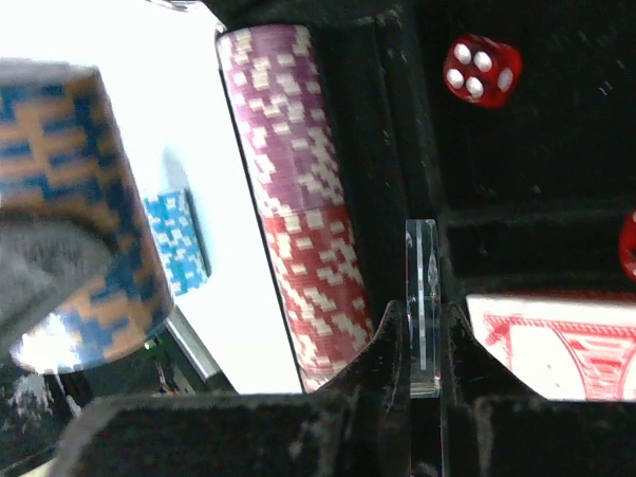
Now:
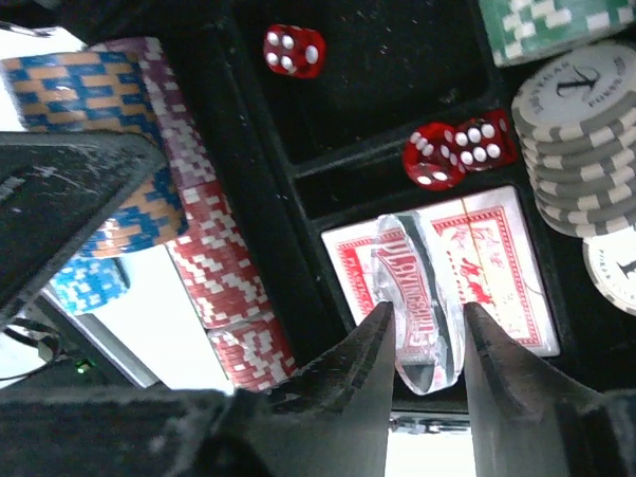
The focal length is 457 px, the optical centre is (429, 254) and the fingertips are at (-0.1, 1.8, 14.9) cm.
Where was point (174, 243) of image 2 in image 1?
[285, 270]
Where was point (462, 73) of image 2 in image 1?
out of view
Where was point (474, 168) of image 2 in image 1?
out of view
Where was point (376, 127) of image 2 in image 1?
[566, 181]
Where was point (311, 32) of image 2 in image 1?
[509, 49]
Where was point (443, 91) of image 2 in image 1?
out of view
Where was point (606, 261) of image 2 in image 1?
out of view
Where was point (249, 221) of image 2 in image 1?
[372, 256]
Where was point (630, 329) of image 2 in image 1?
out of view
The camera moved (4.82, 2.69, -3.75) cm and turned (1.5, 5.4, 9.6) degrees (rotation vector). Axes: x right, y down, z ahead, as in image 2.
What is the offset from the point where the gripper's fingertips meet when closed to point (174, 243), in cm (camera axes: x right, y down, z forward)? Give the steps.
Same point in image 1: (285, 270)
Lens distortion: small
Without the rotation = (285, 270) rotated by (-1.5, -5.4, -9.6) degrees = (242, 311)
Disparity in x = 242 - 174 = 68 px
Pixels from centre = 242 - 429 = -187 px
Depth = (focal length * move right - pixels from centre * move ahead) / disparity = (457 * 4.82 - (-187) * (-3.75)) / 68 = (2202.74 - 701.25) / 68 = 1501.49 / 68 = 22.1 cm
Right of the camera = (x - centre x) * depth / focal length = (174 - 429) * 22.1 / 457 = -12.3 cm
Down from the camera = (y - centre y) * depth / focal length = (243 - 254) * 22.1 / 457 = -0.5 cm
From the fingertips = (right, down, depth) - fingertips = (-12.3, -0.5, 22.1) - (-0.1, 1.8, 14.9) = (-12.2, -2.3, 7.2) cm
Between the fingers? no
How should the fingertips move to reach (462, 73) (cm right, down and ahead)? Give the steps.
Same point in image 1: out of view, so can't triangulate
Depth by eye ≈ 16.5 cm
Right of the camera = (x - centre x) * depth / focal length = (462 - 429) * 16.5 / 457 = 1.2 cm
Down from the camera = (y - centre y) * depth / focal length = (73 - 254) * 16.5 / 457 = -6.5 cm
From the fingertips = (right, down, depth) - fingertips = (1.2, -6.5, 16.5) - (-0.1, 1.8, 14.9) = (1.3, -8.3, 1.6) cm
Between the fingers? no
